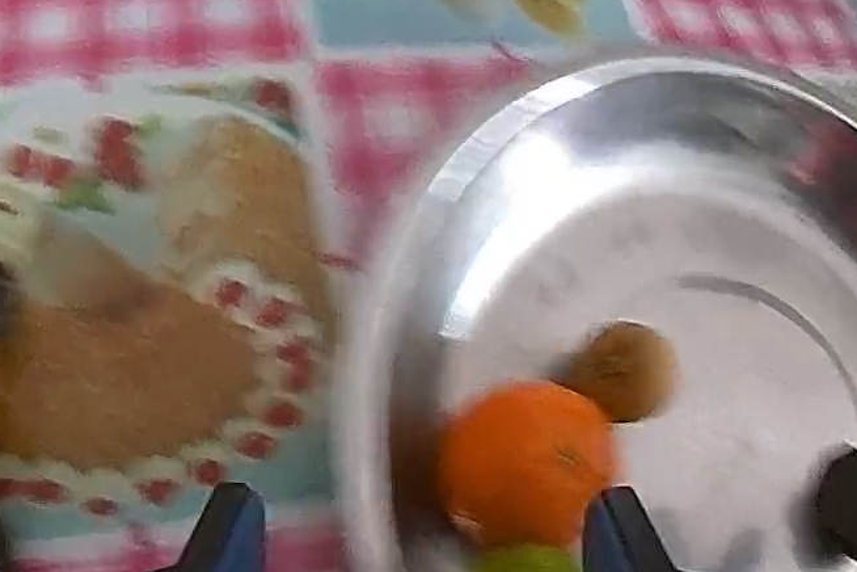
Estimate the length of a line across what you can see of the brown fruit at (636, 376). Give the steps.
Physical span ≈ 2.4 cm
Edges: (588, 339), (666, 400)
Span in pixels = sqrt((666 - 588)^2 + (400 - 339)^2) = 99 px
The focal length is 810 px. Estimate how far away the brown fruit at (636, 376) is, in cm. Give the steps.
Depth = focal length * physical span / span in pixels = 810 * 2.4 / 99 = 19.6 cm
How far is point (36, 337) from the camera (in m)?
0.179
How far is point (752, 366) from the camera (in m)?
0.228
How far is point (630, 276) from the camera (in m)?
0.227
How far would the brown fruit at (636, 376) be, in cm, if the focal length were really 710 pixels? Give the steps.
Depth = focal length * physical span / span in pixels = 710 * 2.4 / 99 = 17.2 cm
